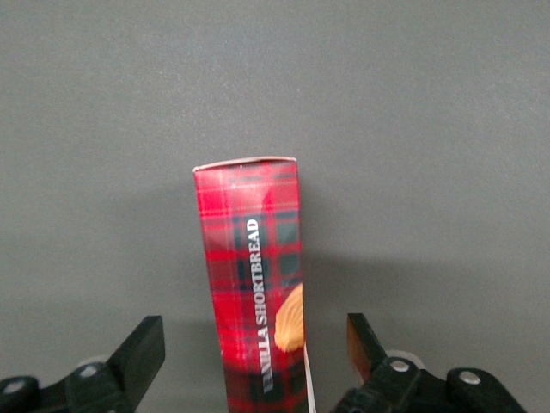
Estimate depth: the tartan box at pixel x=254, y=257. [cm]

Its depth is about 13.1 cm.

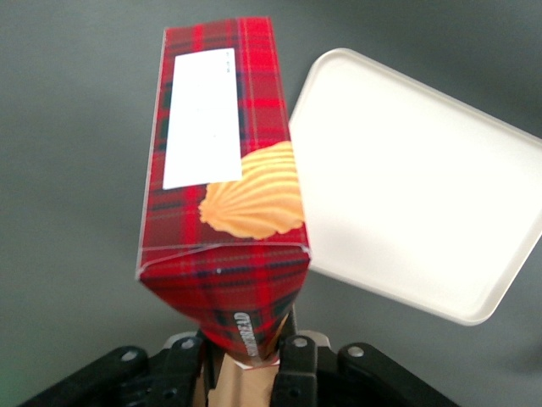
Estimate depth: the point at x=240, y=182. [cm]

Its depth is about 7.6 cm.

